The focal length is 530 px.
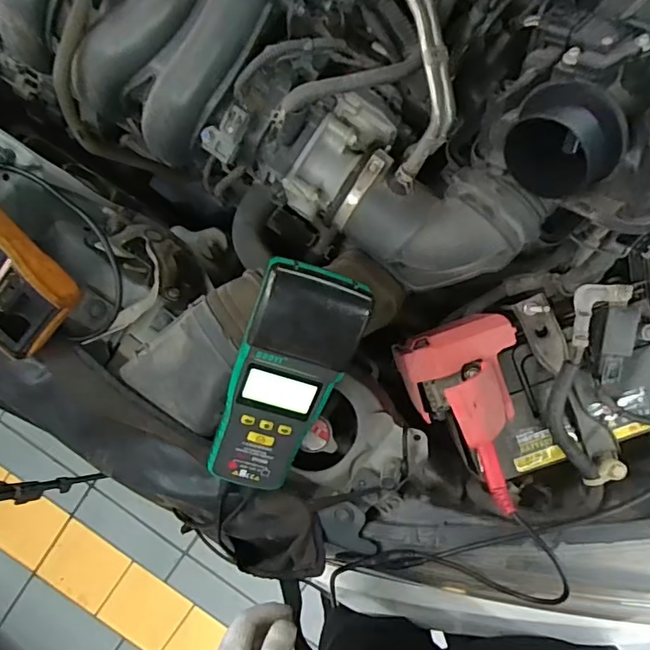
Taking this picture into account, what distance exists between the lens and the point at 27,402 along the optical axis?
550 millimetres

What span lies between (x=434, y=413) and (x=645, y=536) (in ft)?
0.665

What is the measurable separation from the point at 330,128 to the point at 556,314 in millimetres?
269

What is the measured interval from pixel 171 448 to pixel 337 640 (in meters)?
0.393

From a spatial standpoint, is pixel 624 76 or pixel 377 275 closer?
pixel 624 76

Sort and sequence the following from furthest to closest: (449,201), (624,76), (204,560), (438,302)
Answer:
(204,560) → (438,302) → (449,201) → (624,76)

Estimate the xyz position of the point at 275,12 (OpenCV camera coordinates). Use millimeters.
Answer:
(-42, -250, 448)

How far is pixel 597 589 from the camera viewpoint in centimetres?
48.6

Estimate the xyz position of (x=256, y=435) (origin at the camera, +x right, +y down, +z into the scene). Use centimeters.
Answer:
(-6.6, 10.7, 49.0)

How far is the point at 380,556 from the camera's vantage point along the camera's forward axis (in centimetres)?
50.5

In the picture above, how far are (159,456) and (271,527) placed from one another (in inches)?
5.75

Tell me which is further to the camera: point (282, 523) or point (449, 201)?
point (282, 523)

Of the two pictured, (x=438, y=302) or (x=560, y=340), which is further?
(x=438, y=302)

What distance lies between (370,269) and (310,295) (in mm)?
135

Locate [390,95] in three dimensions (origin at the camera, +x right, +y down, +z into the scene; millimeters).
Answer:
(56, -200, 493)

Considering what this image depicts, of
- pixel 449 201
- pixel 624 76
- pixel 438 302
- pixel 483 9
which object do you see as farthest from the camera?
pixel 438 302

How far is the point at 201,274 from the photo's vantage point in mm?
620

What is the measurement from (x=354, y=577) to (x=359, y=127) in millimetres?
551

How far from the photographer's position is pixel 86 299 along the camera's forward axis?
0.539 meters

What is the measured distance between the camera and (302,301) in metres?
0.422

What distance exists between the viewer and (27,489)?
0.907 metres

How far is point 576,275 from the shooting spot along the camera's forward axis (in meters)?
0.540

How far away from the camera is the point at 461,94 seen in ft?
1.713
